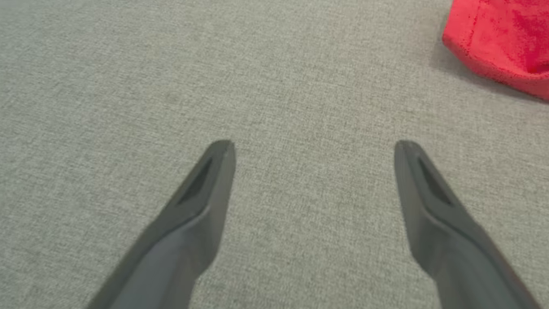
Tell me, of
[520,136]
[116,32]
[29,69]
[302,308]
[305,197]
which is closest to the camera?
[302,308]

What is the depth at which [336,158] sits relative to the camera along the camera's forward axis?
0.20 m

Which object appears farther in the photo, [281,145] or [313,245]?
[281,145]

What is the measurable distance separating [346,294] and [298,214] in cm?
4.0

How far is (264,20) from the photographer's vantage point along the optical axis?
0.28 metres

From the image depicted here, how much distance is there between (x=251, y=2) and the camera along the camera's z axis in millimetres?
293

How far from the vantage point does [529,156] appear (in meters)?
0.20

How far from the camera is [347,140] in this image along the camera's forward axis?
206 mm

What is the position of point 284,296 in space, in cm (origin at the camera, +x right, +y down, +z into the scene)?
(0.5, 5.6, 16.2)

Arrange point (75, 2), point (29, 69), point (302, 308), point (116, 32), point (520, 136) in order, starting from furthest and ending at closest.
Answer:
point (75, 2) → point (116, 32) → point (29, 69) → point (520, 136) → point (302, 308)

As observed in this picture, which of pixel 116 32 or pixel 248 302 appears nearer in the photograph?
pixel 248 302

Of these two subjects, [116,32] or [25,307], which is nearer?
[25,307]

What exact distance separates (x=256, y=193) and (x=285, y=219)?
19mm

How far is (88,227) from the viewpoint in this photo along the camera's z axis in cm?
17.7

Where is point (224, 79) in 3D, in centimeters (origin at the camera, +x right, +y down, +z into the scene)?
(-2.8, -4.4, 23.2)

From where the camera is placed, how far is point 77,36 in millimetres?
259

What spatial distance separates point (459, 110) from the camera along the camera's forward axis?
22.1cm

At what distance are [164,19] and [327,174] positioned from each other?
165mm

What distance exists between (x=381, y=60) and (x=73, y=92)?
0.599 ft

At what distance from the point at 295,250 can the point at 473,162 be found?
0.10 meters

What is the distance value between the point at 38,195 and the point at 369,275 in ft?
0.49

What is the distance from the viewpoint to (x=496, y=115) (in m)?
0.22

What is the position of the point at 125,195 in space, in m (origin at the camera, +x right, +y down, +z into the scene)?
(-0.066, 0.018, 0.186)
